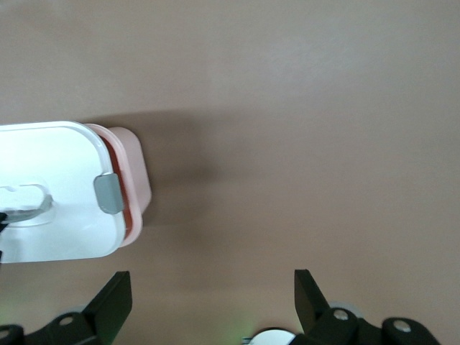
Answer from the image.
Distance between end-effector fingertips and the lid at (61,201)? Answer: Around 0.384 m, I'd say.
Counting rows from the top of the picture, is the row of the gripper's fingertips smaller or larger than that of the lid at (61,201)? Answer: The row number is larger for the gripper's fingertips.
